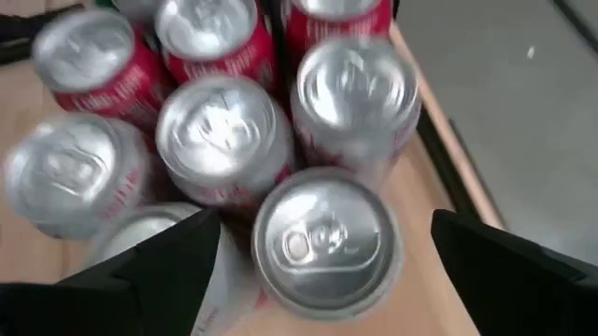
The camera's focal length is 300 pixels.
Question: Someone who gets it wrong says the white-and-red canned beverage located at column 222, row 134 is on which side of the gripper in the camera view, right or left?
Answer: Right

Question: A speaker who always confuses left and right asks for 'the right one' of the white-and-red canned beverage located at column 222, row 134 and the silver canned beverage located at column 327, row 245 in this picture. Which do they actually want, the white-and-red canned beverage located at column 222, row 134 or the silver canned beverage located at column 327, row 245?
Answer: The white-and-red canned beverage

